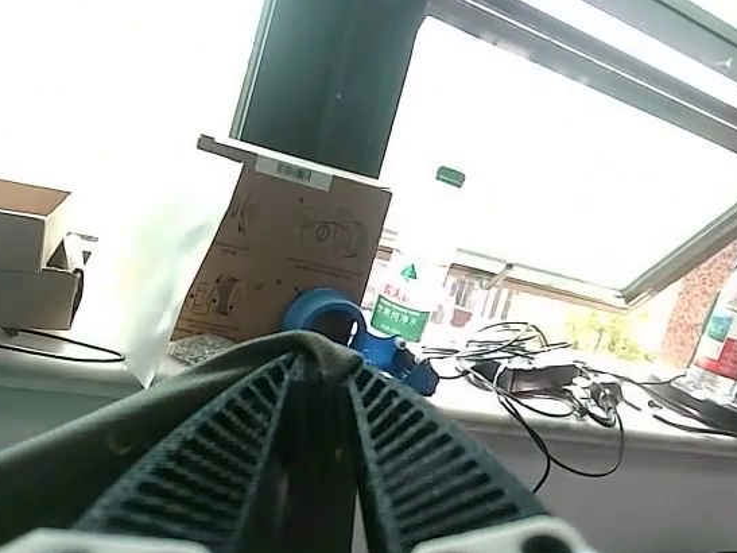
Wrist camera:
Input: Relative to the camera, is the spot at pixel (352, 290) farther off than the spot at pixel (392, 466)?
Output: Yes.
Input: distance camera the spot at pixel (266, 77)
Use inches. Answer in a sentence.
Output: The spot at pixel (266, 77) sits 27.6 inches from the camera.
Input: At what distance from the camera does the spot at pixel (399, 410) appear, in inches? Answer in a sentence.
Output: The photo places the spot at pixel (399, 410) at a depth of 4.4 inches.
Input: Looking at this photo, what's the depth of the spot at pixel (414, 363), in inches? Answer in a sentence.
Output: Looking through the camera, the spot at pixel (414, 363) is about 25.5 inches away.
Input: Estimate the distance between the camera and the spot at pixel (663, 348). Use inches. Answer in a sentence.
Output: The spot at pixel (663, 348) has a depth from the camera of 44.9 inches.
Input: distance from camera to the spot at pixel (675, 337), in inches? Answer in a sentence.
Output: The camera is separated from the spot at pixel (675, 337) by 44.5 inches.
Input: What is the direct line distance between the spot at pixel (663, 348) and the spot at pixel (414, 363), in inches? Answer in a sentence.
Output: As the crow flies, the spot at pixel (663, 348) to the spot at pixel (414, 363) is 27.4 inches.
